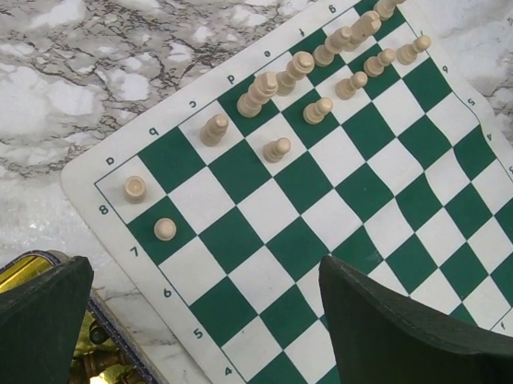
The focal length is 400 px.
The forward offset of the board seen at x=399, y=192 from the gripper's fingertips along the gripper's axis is 146 mm.
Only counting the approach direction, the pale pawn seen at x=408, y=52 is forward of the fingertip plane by 235 mm.
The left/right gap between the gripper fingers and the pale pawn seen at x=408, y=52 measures 164 mm right.
